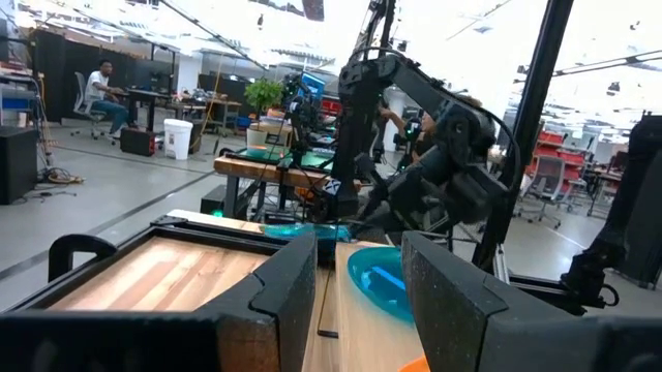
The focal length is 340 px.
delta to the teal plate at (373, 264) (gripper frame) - right: 4 centimetres, down: 16 centimetres, forward: 24 centimetres
